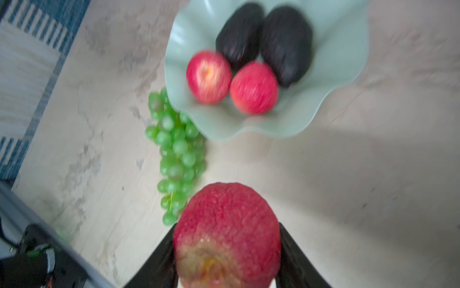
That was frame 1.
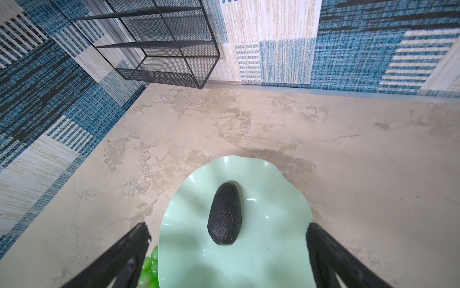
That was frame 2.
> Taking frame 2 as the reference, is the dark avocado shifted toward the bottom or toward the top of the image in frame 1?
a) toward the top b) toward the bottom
a
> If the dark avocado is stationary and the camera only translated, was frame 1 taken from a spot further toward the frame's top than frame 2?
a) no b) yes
a
